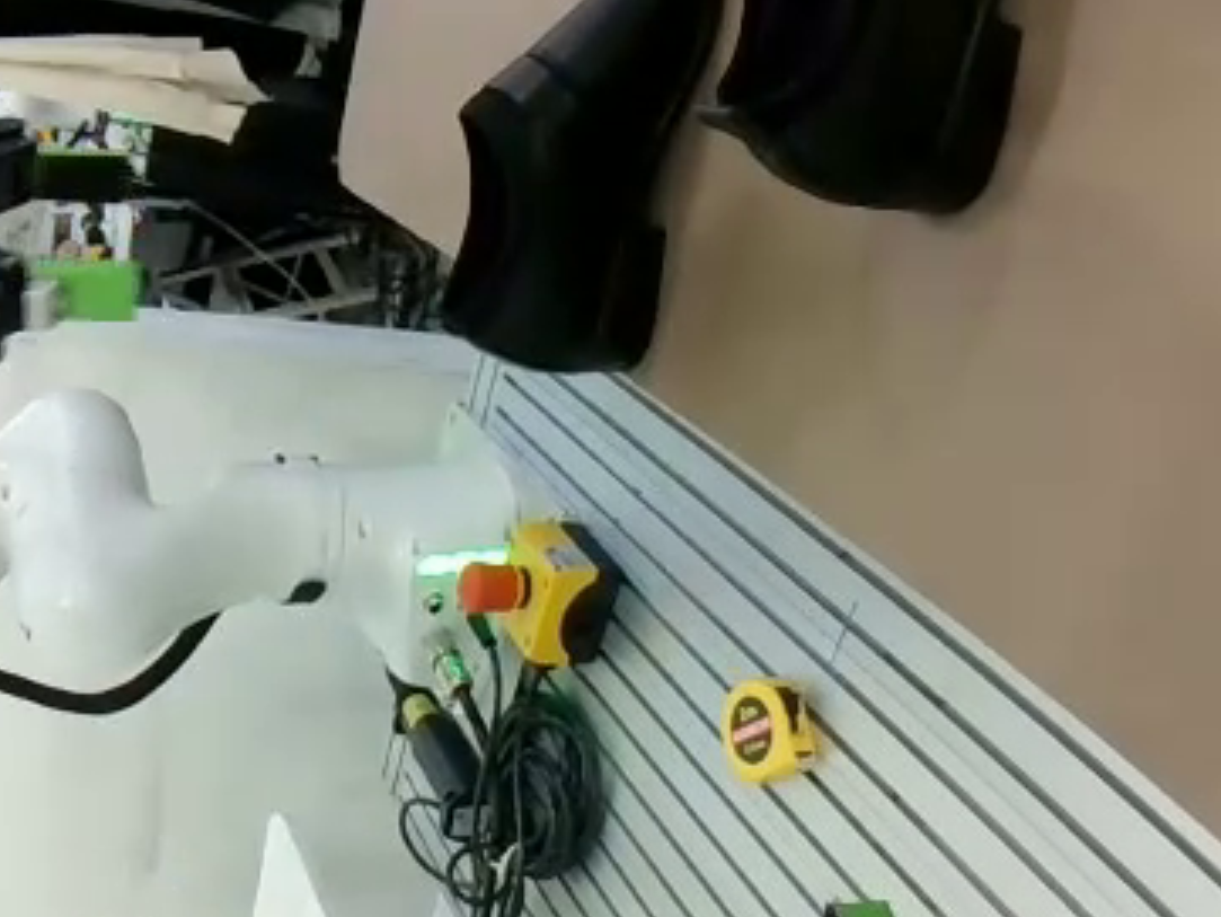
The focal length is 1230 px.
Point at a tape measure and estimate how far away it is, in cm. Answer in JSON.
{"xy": [776, 749], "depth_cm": 67.3}
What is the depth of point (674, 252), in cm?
56.6
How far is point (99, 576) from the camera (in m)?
0.82
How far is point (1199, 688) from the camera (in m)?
0.32
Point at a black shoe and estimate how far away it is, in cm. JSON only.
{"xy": [556, 279], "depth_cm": 54.7}
